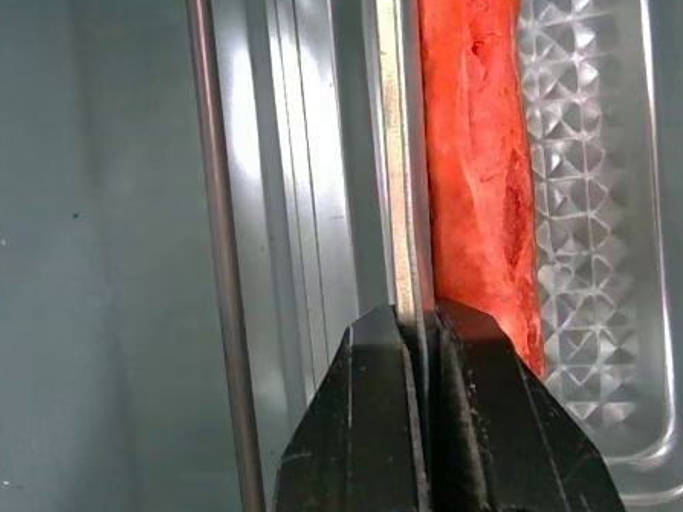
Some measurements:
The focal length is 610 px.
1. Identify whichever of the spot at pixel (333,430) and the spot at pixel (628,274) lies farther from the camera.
spot at pixel (628,274)
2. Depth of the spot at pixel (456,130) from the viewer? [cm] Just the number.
9.0
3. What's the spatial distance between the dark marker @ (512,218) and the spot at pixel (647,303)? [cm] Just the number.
dark marker not visible
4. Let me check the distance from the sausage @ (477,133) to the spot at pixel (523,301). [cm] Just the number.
2.7
